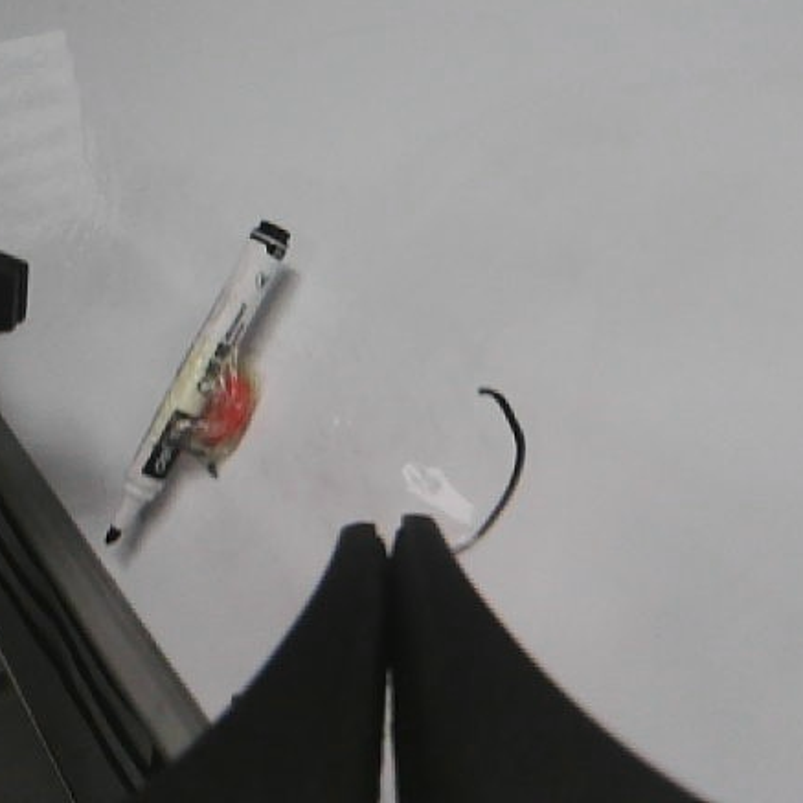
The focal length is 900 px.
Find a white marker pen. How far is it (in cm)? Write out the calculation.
Pixel: (188, 397)
Edge pixels: (110, 542), (278, 226)
Size in pixels = √((278 − 110)² + (542 − 226)²) = 358 px
True size ≈ 13.6 cm
Depth = focal length × true size ÷ size in pixels = 900 × 13.6 ÷ 358 = 34.2 cm
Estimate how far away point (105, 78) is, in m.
0.50
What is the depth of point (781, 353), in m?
0.26
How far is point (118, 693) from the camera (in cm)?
33.7
